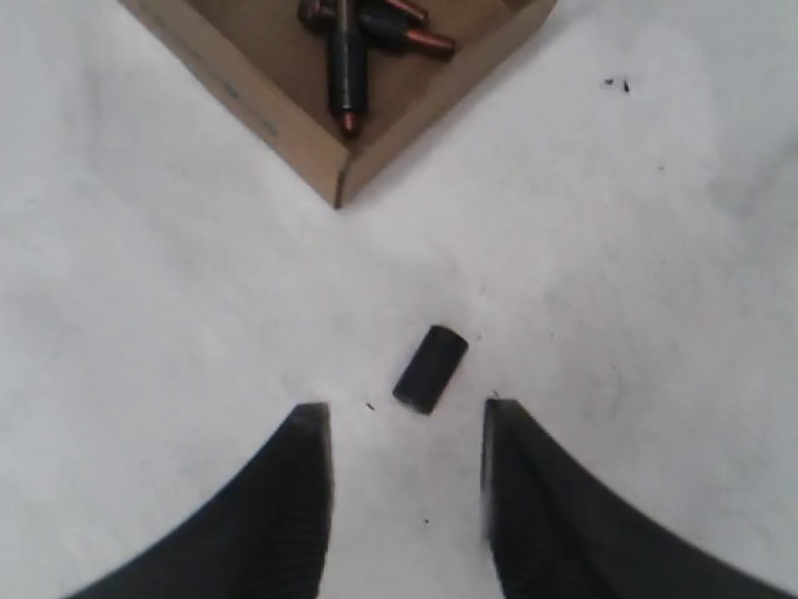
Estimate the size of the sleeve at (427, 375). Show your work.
True size: about 3.3 cm
Edges: (409, 406), (453, 332)
Size in the image = sqrt((453 - 409)^2 + (406 - 332)^2) = 86 px
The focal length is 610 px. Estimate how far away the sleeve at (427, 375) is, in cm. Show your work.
Distance = focal length * true size / size in the image = 610 * 3.3 / 86 = 23.4 cm
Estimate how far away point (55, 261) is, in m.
0.220
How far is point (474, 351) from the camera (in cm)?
24.0
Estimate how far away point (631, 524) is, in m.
0.074
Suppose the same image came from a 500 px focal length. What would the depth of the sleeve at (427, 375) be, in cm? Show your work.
Distance = focal length * true size / size in the image = 500 * 3.3 / 86 = 19.2 cm
